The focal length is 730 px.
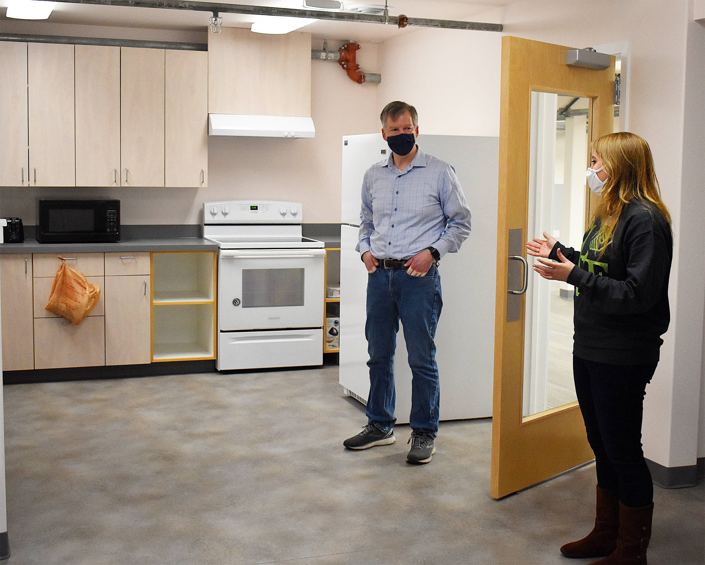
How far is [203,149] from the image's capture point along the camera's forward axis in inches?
201

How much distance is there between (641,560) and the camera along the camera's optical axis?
90.9 inches

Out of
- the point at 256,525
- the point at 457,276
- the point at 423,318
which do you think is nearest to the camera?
the point at 256,525

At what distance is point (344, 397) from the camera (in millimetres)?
4430

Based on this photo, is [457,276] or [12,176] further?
[12,176]

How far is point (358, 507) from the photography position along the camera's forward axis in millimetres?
2883

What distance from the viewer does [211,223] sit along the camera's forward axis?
5.39m

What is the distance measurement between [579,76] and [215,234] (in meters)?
3.15

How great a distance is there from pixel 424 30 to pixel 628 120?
2.33 meters

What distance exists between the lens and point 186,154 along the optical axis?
506 cm

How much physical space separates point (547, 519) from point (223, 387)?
7.92 ft

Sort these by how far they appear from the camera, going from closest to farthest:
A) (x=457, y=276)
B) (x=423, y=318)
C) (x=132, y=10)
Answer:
1. (x=423, y=318)
2. (x=457, y=276)
3. (x=132, y=10)

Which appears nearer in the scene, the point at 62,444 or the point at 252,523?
the point at 252,523

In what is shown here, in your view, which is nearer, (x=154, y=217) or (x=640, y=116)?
(x=640, y=116)

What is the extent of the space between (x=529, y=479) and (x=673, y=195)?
4.35 feet

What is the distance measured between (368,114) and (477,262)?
2451 mm

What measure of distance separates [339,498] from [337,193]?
3.30m

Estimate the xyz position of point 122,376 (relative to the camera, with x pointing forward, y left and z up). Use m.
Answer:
(4.83, 1.53, -0.63)

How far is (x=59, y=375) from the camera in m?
4.69

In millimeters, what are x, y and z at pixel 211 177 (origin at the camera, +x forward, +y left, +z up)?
(5480, 1062, 791)

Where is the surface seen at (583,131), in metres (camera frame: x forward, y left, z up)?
(3.18, -1.01, 0.66)

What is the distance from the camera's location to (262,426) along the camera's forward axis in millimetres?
3863

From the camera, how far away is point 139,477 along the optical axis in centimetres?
315
